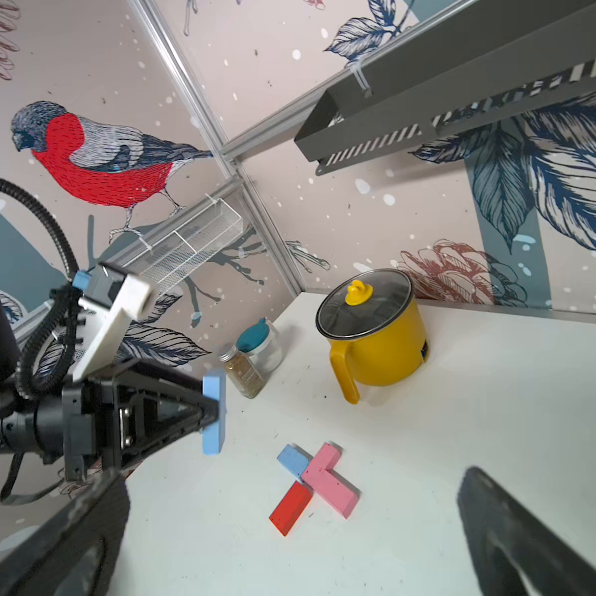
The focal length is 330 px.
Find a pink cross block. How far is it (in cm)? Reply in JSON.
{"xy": [326, 485], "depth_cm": 46.6}
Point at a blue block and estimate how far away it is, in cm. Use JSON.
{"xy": [213, 381], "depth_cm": 27.5}
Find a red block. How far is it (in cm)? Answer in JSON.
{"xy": [293, 503], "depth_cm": 47.0}
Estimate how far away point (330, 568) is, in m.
0.400
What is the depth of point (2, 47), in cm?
60.5
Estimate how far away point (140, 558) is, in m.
0.542
